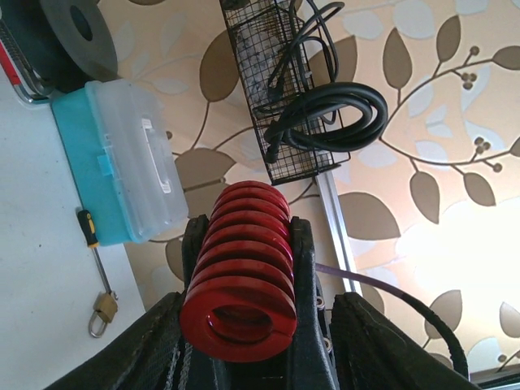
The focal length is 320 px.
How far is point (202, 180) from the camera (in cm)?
64.3
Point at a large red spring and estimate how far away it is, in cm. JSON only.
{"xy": [239, 312], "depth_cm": 8.6}
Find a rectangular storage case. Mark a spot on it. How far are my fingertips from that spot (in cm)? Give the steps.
Where the fingertips would meet: at (267, 310), depth: about 9.5 cm
Rectangular storage case: at (114, 138), depth: about 49.6 cm
Forward = object depth - fingertip depth = 49.6 - 9.5 = 40.1 cm
Right of the fingertips: about -23.7 cm
Down from the fingertips: about -12.9 cm
Straight-line distance = sqrt(forward^2 + right^2 + down^2) = sqrt(40.1^2 + (-23.7)^2 + (-12.9)^2) = 48.3 cm
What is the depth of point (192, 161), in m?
0.640
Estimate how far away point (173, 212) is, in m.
0.556
